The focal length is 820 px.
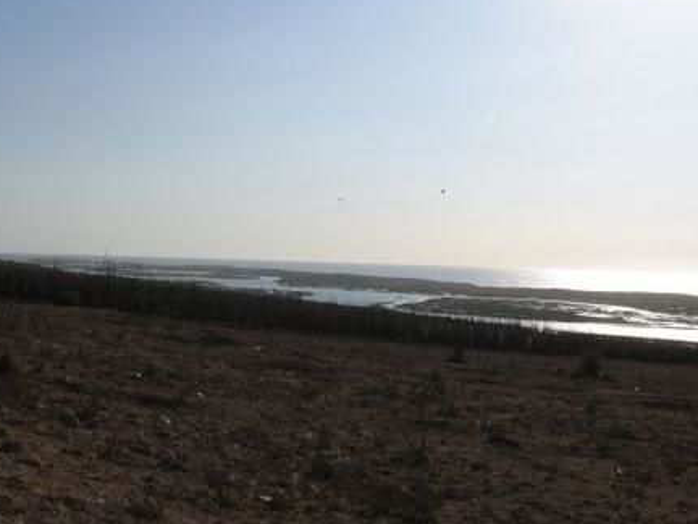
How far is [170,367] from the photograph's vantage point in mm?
15968

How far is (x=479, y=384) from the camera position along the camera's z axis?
2059 centimetres

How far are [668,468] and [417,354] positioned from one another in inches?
697

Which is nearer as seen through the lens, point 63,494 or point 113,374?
point 63,494

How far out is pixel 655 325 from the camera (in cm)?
6425

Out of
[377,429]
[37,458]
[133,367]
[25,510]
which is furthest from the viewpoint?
[133,367]

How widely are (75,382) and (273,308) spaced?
25.8 meters

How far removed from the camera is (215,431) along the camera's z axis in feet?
35.0

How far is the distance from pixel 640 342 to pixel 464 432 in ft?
87.8

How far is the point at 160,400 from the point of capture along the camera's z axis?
1214 centimetres

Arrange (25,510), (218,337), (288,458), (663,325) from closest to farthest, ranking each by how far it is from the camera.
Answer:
(25,510), (288,458), (218,337), (663,325)

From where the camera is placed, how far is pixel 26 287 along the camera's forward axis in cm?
3675

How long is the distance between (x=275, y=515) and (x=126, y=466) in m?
1.84

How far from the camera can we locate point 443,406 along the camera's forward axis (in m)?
15.1

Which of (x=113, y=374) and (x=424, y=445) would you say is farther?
(x=113, y=374)

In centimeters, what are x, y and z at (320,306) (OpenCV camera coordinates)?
(-136, 215, 3943)

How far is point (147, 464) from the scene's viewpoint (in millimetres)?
8417

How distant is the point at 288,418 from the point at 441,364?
45.2 ft

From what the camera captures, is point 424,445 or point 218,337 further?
point 218,337

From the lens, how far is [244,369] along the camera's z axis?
18.0 m

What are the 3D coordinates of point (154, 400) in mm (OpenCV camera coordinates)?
(-2881, 2048, 12148)

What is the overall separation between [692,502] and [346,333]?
91.3 ft

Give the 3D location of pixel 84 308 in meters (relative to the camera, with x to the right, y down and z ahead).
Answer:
(-10.89, 1.91, 34.03)
